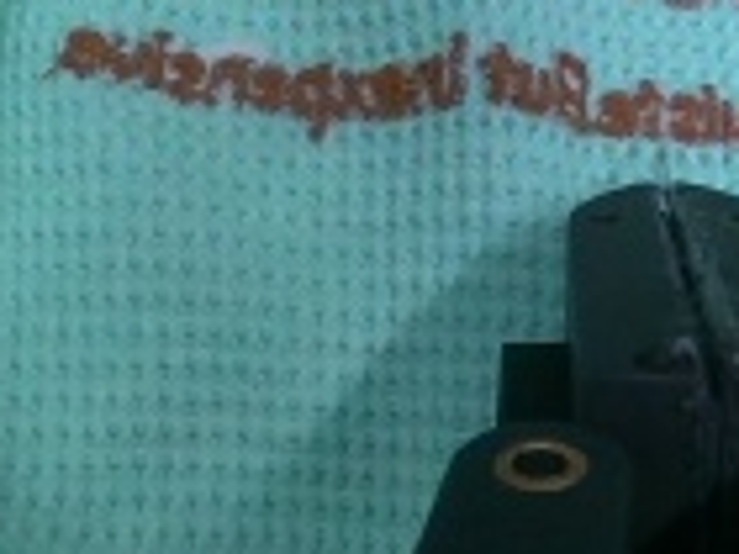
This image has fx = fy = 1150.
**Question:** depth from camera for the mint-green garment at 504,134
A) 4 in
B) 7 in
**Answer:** A)

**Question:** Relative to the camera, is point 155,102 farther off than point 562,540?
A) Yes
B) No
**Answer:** A)

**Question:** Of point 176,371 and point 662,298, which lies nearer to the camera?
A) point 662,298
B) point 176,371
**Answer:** A)

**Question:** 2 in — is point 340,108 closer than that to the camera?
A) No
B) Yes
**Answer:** A)

